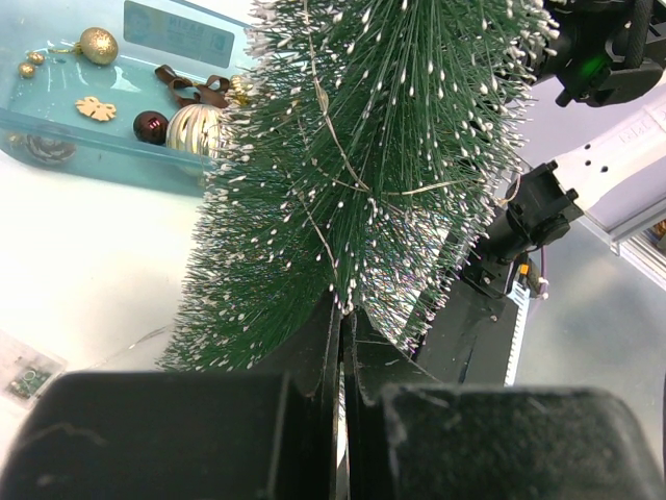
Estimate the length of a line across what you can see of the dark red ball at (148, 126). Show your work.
Physical size ≈ 3.5 cm
Edges: (133, 124), (167, 130)
Apparent size = √((167 - 133)² + (130 - 124)²) = 35 px
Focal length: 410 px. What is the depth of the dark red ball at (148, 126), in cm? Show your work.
Depth = focal length × physical size / apparent size = 410 × 3.5 / 35 = 41.0 cm
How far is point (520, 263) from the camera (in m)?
0.630
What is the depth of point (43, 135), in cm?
31.4
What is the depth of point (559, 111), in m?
0.755
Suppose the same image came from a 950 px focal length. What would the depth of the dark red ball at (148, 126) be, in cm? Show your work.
Depth = focal length × physical size / apparent size = 950 × 3.5 / 35 = 95.0 cm
